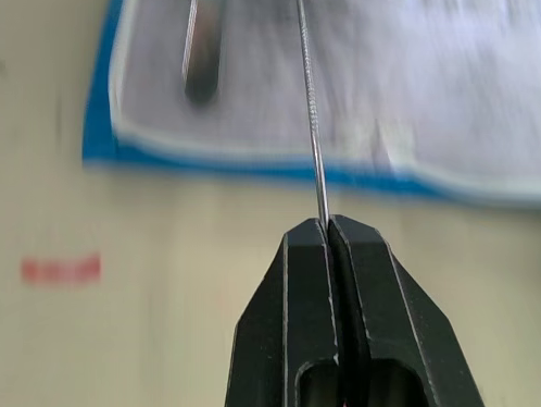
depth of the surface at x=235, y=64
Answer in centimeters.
14.2 centimeters.
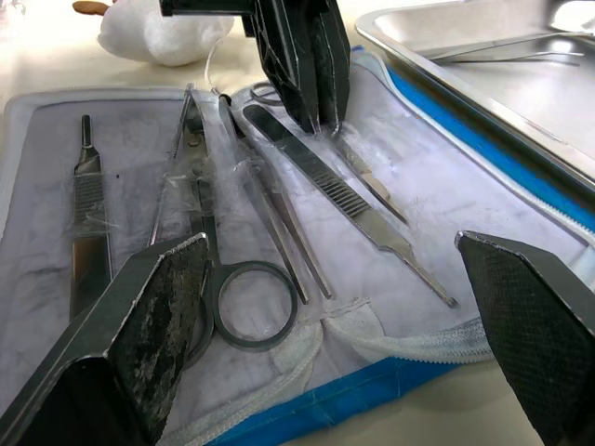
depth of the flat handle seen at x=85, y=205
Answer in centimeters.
12.6 centimeters.
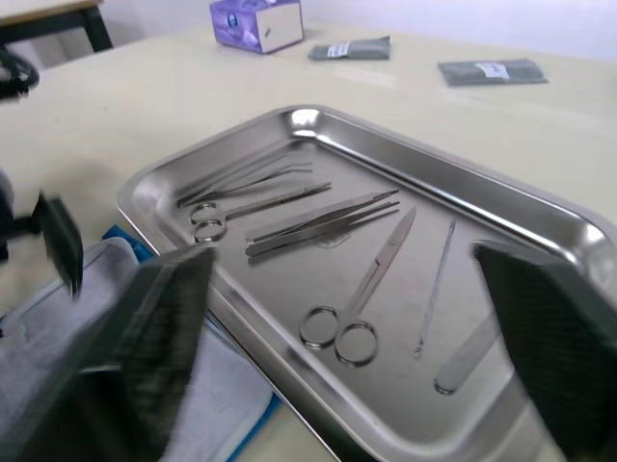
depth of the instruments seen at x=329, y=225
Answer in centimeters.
26.3 centimeters.
